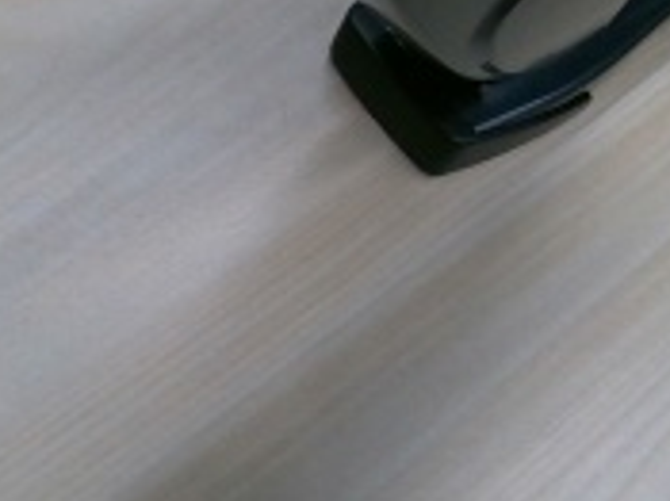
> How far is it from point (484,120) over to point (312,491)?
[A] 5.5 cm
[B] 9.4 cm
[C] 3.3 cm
B
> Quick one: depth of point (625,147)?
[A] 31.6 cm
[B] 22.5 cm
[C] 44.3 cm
B
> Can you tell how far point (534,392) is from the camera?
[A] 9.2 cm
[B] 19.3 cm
B
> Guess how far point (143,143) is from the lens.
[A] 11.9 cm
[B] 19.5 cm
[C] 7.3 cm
B
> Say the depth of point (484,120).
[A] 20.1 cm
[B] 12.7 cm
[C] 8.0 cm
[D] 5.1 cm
A
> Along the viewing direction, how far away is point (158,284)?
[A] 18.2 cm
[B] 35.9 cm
A
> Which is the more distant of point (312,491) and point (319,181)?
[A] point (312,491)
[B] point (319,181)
B
